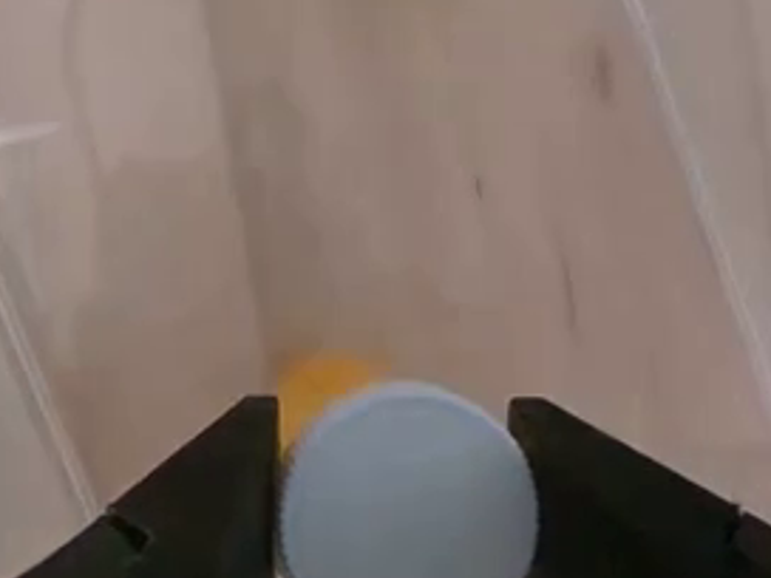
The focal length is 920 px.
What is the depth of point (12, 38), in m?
0.15
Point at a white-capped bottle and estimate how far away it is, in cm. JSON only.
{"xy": [403, 511], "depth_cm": 9.0}
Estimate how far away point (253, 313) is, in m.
0.15
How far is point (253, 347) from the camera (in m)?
0.15
